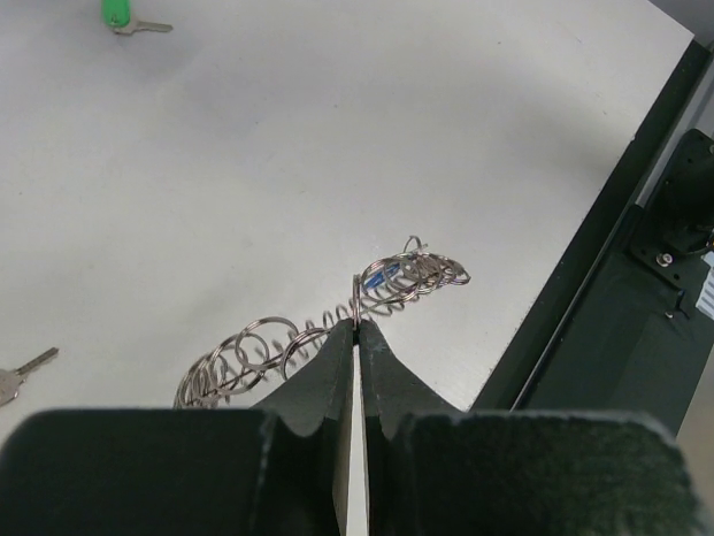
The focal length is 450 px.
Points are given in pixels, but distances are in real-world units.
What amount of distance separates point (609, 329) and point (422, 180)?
0.224 meters

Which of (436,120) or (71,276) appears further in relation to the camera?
(436,120)

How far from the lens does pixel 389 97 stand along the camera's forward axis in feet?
1.481

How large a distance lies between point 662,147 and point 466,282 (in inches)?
12.13

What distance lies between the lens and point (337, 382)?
0.300ft

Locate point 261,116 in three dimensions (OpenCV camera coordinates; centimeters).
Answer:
(-8.8, -13.9, 41.7)

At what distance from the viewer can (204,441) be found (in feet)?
0.107

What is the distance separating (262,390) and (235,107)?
0.254 meters

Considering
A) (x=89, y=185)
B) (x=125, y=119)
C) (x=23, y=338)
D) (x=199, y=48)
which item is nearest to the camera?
(x=23, y=338)

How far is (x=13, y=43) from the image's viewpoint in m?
0.394

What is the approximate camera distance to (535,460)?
0.032m

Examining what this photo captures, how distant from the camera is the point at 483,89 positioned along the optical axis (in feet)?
1.570

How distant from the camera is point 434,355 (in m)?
0.378

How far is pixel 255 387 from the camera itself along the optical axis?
34.2cm

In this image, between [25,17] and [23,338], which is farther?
[25,17]

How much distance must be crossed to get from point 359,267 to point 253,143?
14.7cm

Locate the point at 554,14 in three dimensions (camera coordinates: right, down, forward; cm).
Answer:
(23.7, -30.3, 53.7)

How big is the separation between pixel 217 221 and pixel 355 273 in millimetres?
123

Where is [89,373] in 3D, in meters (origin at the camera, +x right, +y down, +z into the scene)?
(-0.194, 0.076, 0.324)

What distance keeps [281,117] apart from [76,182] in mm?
180

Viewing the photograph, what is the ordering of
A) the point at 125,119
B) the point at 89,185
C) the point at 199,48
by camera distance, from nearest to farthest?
the point at 89,185 < the point at 125,119 < the point at 199,48

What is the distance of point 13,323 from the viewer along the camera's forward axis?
32.5 cm

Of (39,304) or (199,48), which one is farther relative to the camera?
(199,48)
